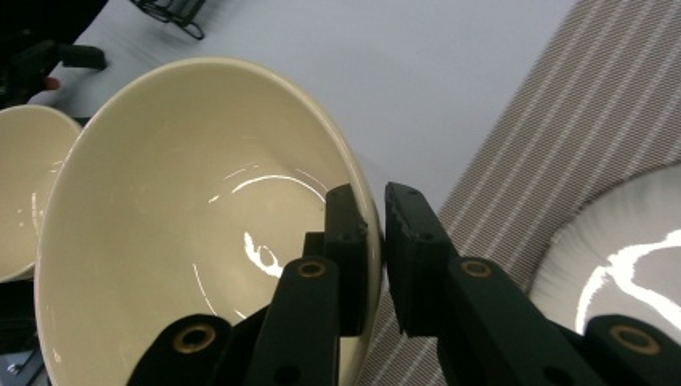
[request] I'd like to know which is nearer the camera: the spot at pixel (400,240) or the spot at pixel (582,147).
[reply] spot at pixel (400,240)
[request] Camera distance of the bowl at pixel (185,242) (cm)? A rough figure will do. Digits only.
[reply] 17
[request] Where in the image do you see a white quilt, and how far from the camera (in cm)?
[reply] Can't see any white quilt
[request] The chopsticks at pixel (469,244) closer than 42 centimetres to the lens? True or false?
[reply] Not found
